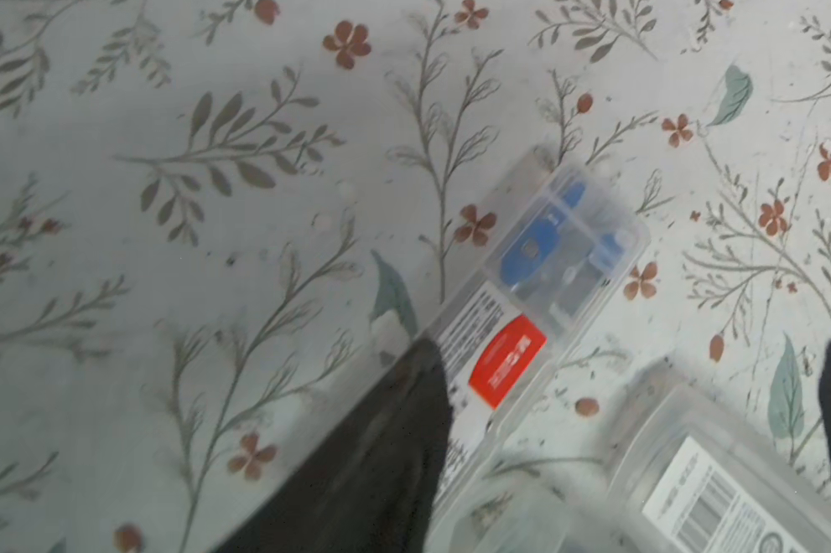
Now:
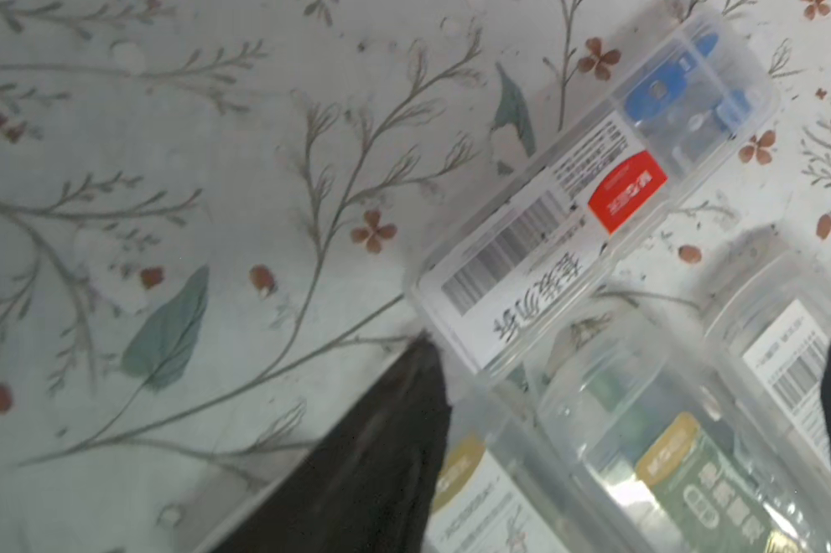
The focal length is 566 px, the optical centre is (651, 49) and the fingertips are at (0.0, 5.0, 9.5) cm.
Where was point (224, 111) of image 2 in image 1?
[82, 360]
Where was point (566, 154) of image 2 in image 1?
[442, 335]
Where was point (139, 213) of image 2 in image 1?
out of view
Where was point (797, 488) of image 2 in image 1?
out of view
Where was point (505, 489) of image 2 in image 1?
out of view
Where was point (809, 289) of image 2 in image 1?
[702, 421]
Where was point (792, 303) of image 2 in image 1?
[685, 441]
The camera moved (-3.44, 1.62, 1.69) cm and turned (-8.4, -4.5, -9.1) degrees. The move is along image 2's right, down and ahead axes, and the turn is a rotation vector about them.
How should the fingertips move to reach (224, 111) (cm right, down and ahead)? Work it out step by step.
Same point in image 1: (82, 360)
Lens distortion: small
Corrected for the turn = (82, 360) rotated by (8.4, 4.5, 9.1) degrees = (161, 165)
Parallax in x = 161 - 224 = -63 px
Pixels from centre = 161 - 651 = -490 px
Depth = (focal length * move right - pixels from centre * move ahead) / parallax = (566 * (-3.44) - (-490) * 1.69) / (-63) = (-1947.04 - (-828.1)) / (-63) = -1118.94 / (-63) = 17.8 cm
Right of the camera: about -13.4 cm
Down from the camera: about 1.8 cm
Offset = (right, down, depth) - fingertips = (-13.4, 1.8, 17.8) - (0.0, 5.0, 9.5) = (-13.4, -3.2, 8.3) cm
Would the fingertips close on that exact spot? no
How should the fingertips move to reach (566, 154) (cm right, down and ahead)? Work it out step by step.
Same point in image 1: (442, 335)
Lens distortion: small
Corrected for the turn = (442, 335) rotated by (8.4, 4.5, 9.1) degrees = (468, 202)
Parallax in x = 468 - 566 = -98 px
Pixels from centre = 468 - 651 = -183 px
Depth = (focal length * move right - pixels from centre * move ahead) / parallax = (566 * (-3.44) - (-183) * 1.69) / (-98) = (-1947.04 - (-309.27)) / (-98) = -1637.77 / (-98) = 16.7 cm
Right of the camera: about -2.5 cm
Down from the camera: about 2.9 cm
Offset = (right, down, depth) - fingertips = (-2.5, 2.9, 16.7) - (0.0, 5.0, 9.5) = (-2.5, -2.1, 7.2) cm
Would the fingertips close on that exact spot? no
